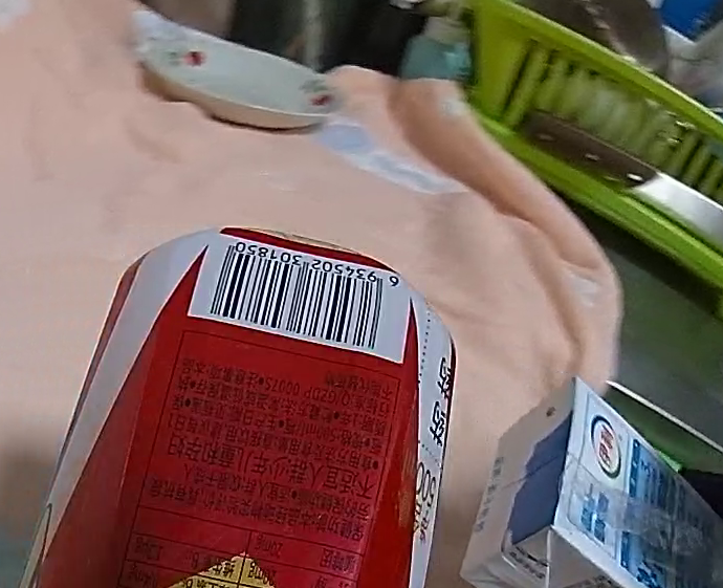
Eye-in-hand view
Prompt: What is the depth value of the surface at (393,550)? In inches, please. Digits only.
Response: 3.4

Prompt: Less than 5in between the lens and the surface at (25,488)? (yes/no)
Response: No

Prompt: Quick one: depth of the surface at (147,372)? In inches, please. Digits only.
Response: 3.5

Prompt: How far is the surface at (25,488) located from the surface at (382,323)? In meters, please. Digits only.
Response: 0.182

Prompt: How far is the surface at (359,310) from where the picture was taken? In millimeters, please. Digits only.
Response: 104

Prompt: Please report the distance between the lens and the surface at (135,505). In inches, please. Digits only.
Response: 3.1

